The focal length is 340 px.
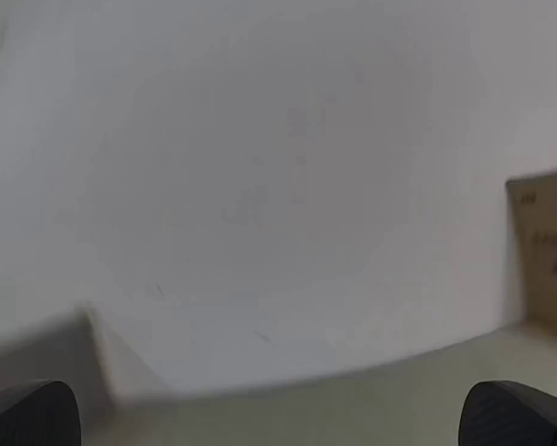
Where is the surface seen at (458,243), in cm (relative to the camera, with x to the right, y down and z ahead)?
(39.8, 4.6, 69.6)

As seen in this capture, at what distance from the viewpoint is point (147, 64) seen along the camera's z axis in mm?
639

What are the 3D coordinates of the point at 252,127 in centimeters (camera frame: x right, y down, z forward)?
(-5.1, -18.9, 66.3)

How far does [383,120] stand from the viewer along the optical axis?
67.0cm

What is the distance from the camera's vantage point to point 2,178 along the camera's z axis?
0.641m

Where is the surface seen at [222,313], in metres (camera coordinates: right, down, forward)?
(-0.117, 0.187, 0.690)

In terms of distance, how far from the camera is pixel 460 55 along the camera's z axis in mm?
658

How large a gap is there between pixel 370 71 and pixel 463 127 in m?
0.241

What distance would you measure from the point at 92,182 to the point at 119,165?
7.3cm

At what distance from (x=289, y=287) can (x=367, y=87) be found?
44.1 centimetres

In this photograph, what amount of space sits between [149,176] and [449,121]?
64.9 cm

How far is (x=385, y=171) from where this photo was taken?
0.680m

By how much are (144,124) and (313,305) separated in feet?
1.675

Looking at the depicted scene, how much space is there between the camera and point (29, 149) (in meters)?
0.640

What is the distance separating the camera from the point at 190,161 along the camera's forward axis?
66.4 cm

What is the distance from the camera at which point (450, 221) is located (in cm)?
69.2

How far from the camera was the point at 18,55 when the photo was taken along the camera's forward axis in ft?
2.025

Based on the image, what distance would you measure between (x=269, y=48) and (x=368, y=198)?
370 millimetres
